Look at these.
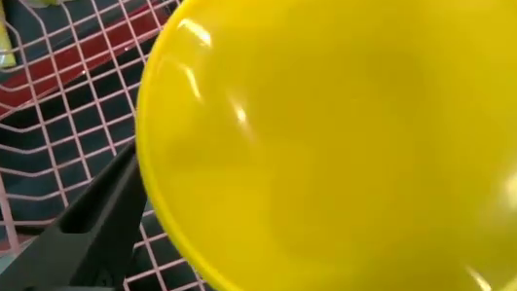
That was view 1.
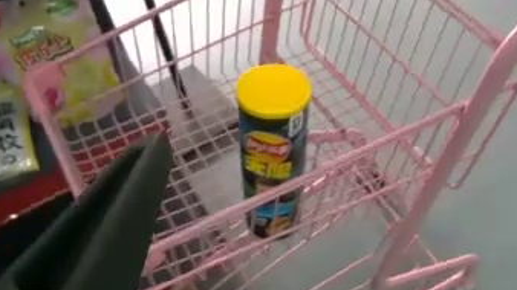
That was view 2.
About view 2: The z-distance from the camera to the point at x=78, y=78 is 32.1 inches.
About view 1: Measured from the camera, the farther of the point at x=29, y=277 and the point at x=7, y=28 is the point at x=7, y=28.
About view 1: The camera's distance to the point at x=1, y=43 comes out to 16.3 inches.
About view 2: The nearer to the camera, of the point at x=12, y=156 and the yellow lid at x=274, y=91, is the yellow lid at x=274, y=91.
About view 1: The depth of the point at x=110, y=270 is 3.3 inches.
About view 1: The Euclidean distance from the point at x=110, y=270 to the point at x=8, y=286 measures 0.9 inches.
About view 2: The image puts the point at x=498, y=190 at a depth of 49.1 inches.
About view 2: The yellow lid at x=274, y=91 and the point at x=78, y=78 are 18.0 inches apart.
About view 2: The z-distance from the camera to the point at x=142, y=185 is 4.3 inches.
